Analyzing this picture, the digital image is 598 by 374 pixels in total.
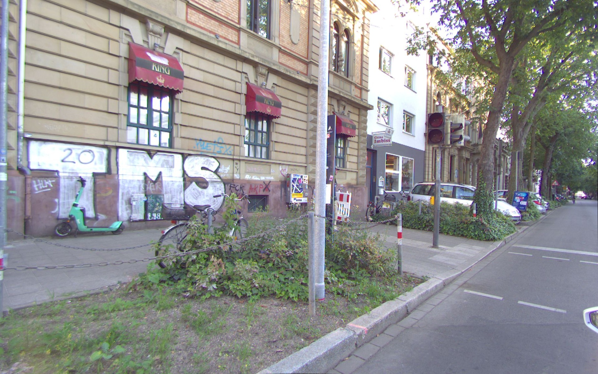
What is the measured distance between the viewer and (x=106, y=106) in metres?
6.96

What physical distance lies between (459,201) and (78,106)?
13.6m

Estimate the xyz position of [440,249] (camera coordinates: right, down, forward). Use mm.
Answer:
(3286, 1365, 7255)

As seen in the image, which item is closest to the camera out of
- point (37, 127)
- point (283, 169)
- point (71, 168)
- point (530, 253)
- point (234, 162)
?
point (37, 127)

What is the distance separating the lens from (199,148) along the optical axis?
8789mm

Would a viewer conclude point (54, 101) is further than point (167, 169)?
No

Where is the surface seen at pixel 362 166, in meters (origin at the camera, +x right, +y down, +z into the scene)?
(3.06, -1.08, 15.36)

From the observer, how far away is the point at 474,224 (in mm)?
9169

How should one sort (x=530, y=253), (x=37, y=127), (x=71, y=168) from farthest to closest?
(x=530, y=253) → (x=71, y=168) → (x=37, y=127)

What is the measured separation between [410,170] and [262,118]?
1312 cm

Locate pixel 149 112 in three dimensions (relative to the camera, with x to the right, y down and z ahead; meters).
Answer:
(-3.86, -1.88, 7.78)

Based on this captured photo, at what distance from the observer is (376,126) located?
1688cm

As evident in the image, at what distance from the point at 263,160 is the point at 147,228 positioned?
14.4ft

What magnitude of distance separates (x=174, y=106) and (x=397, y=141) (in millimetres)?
14178

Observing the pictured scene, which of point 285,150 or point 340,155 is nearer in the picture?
point 285,150

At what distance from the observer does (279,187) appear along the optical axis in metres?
11.1

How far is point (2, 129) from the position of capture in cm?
553

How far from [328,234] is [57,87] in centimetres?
625

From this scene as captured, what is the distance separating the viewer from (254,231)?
4.63 meters

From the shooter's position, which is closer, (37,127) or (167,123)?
(37,127)

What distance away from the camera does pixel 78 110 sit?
21.8 ft

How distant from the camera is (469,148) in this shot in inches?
1172

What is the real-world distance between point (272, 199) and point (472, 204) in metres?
6.39
